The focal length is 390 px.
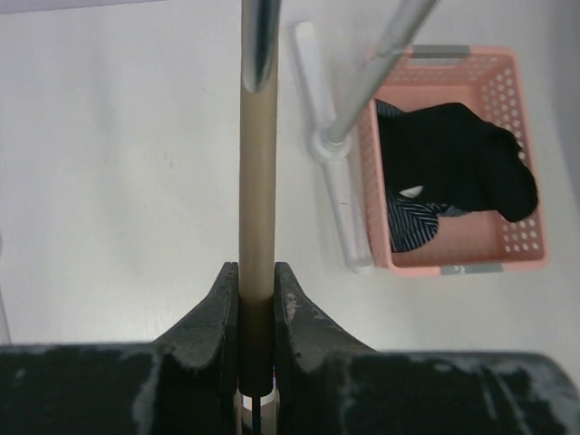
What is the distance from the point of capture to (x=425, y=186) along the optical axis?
50.8cm

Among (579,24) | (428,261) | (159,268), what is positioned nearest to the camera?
(159,268)

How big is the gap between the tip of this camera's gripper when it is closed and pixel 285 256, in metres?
0.386

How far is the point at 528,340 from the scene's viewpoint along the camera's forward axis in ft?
1.856

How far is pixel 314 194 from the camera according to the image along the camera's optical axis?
0.553m

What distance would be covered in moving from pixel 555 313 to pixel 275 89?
0.632 m

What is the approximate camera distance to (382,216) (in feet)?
1.562

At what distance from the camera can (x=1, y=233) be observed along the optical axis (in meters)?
0.481

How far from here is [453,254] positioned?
568 mm

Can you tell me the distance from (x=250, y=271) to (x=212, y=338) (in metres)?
0.034

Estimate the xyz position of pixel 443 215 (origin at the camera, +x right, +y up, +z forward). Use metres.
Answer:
(0.206, 0.003, 0.541)

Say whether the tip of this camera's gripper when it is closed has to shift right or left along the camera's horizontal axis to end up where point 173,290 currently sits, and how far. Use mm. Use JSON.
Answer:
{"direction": "left", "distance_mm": 141}

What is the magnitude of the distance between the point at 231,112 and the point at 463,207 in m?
0.333

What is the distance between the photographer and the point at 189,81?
552 mm

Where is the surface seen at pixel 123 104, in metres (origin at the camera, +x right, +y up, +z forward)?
(-0.233, 0.158, 0.532)

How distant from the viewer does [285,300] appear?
0.335ft

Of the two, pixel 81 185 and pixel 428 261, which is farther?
pixel 428 261

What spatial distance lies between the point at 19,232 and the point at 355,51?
538 mm

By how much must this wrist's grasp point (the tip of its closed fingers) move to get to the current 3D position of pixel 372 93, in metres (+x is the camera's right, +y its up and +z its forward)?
(0.092, 0.141, 0.241)

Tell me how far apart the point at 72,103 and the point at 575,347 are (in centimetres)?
78.2

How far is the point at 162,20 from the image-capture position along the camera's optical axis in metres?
0.561

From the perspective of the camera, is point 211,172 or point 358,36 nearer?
point 211,172

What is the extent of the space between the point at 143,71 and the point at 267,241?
0.525m

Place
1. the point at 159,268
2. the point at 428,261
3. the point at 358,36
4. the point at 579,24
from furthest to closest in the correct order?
the point at 579,24, the point at 358,36, the point at 428,261, the point at 159,268

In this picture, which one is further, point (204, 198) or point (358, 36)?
point (358, 36)

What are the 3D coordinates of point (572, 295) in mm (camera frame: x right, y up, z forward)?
(405, -113, 586)

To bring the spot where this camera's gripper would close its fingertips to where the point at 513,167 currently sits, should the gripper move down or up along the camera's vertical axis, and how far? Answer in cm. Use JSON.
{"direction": "up", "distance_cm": 7.6}
